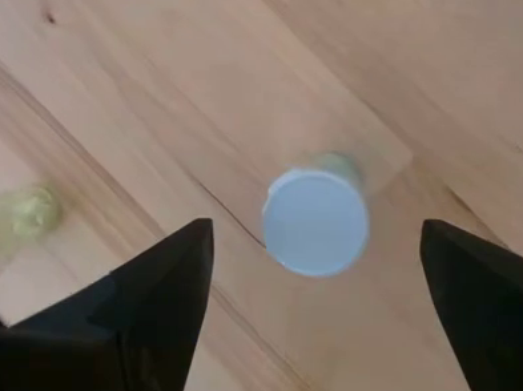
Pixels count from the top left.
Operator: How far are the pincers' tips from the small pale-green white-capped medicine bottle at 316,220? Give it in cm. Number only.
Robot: 0.6
